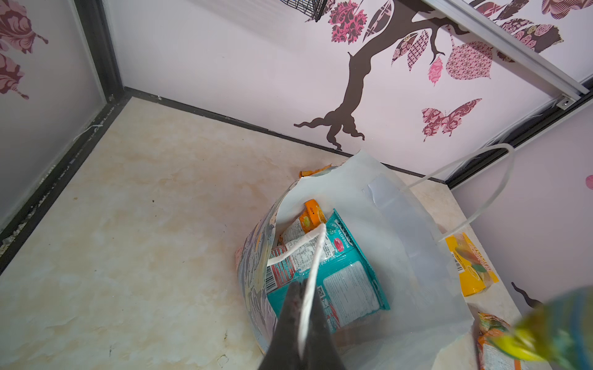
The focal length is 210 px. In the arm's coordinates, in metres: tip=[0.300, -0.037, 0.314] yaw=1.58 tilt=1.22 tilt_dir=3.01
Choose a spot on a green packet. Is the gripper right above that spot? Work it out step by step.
Green packet: pixel (351, 292)
Spot straight below the gripper: (225, 349)
Error right in the image ≈ 0.128 m
Error up in the image ≈ 0.047 m
Image right, in the arm's axes = (cos(yaw), sin(yaw)) = (cos(1.58), sin(1.58)) = (-0.009, 1.000)
Image up, in the arm's axes = (-sin(yaw), cos(yaw)) = (-1.000, -0.009)
Move = error right * image right + error up * image up = 0.128 * (-0.009, 1.000) + 0.047 * (-1.000, -0.009) = (-0.048, 0.128) m
New position = tip + move = (0.300, -0.037) + (-0.048, 0.128) = (0.252, 0.091) m
Length of the move = sqrt((-0.048)^2 + 0.128^2) = 0.137 m
Lined up (within 0.02 m)? 0.137 >= 0.02, so no
